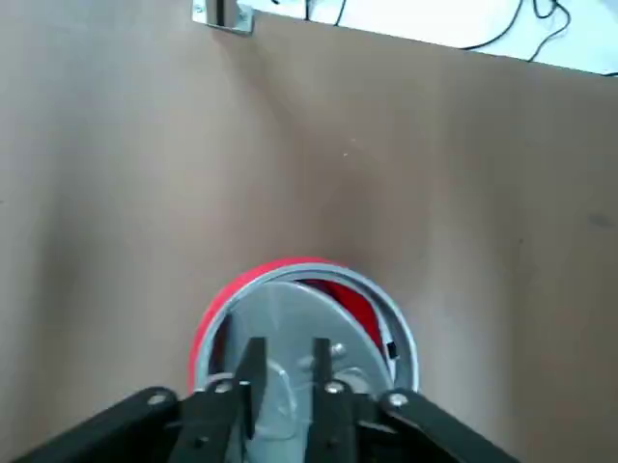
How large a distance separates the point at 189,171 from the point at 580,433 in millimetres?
666

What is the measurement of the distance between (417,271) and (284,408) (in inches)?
12.68

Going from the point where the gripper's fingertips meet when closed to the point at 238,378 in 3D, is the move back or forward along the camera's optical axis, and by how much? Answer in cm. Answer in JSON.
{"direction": "back", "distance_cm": 3.8}

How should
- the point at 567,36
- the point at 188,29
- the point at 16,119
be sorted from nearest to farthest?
the point at 16,119
the point at 188,29
the point at 567,36

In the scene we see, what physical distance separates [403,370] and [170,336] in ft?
0.934

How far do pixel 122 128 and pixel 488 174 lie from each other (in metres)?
0.521

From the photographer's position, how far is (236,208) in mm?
484

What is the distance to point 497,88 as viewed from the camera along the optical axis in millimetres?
599

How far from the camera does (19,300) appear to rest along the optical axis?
42.1cm

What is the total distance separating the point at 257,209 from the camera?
49.0cm

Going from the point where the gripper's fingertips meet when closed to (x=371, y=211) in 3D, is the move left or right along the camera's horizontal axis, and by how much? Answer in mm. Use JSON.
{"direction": "right", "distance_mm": 93}

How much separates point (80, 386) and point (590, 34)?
957 mm

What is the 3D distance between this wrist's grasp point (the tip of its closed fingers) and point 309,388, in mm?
122

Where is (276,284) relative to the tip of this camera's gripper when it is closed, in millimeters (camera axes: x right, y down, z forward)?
(-16, -17, 115)

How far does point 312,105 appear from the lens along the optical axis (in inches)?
20.71

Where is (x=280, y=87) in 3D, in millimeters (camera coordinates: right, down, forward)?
(-42, -208, 520)

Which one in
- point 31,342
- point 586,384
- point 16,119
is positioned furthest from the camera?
point 586,384

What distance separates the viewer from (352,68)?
0.548 meters

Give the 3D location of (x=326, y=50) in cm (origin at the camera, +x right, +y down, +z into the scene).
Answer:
(2.4, -27.2, 54.4)

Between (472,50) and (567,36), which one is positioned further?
(567,36)

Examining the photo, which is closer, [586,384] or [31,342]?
[31,342]

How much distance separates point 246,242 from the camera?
1.577 ft

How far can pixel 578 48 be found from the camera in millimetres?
652

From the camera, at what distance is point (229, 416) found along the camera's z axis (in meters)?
0.096

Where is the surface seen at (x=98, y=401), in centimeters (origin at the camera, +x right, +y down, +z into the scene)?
(-24.1, 18.8, 42.3)

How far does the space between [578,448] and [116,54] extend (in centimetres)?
84.3

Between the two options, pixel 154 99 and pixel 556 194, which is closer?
pixel 154 99
